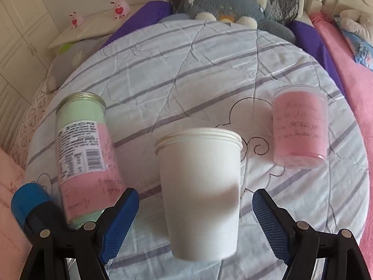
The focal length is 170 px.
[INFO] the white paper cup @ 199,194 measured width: 0.06m
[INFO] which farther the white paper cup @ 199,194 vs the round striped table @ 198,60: The round striped table
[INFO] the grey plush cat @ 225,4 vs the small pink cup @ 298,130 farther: The grey plush cat
